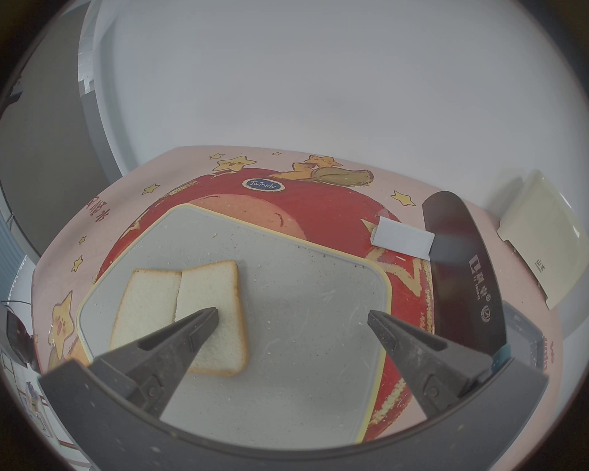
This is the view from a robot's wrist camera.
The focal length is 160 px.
The z-distance from the camera to the spot at pixel x=175, y=127 is 38 cm.
From the viewpoint of this photo, the spot at pixel x=311, y=286 is 11 cm away.
The spot at pixel x=395, y=167 is at a depth of 28 cm.
Looking through the camera, the spot at pixel x=260, y=359 is about 8 cm away.
Comparing the spot at pixel x=287, y=104 and the spot at pixel x=384, y=256, the smaller distance from the camera belongs to the spot at pixel x=384, y=256.
The range from the camera to the spot at pixel x=282, y=269 is 12 cm.
